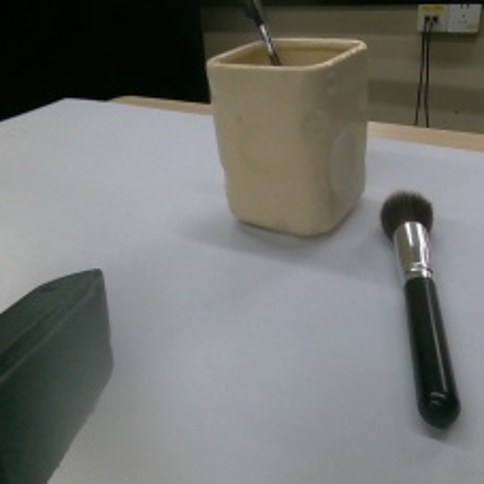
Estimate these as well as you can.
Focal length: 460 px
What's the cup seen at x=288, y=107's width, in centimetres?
about 9.4 centimetres
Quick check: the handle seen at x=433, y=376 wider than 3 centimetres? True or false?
false
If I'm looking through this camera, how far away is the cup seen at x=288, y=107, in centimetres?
about 25.2 centimetres
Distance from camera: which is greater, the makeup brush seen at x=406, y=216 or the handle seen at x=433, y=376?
the makeup brush
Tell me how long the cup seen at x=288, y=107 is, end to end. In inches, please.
about 5.3 inches
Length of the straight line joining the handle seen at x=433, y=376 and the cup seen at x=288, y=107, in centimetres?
about 15.7 centimetres
